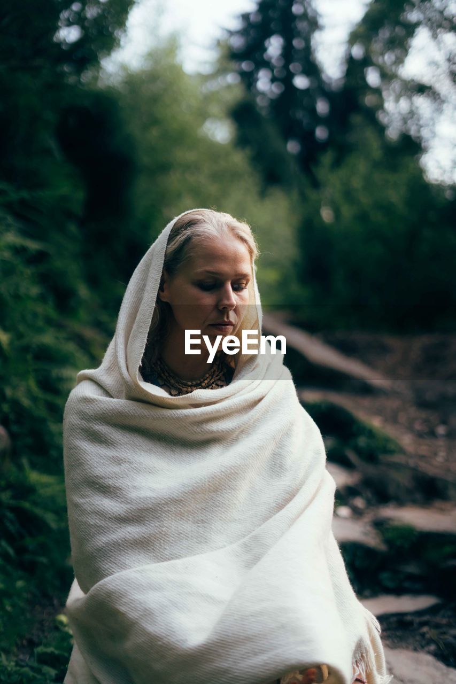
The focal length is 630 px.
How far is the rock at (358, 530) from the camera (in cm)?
412.9
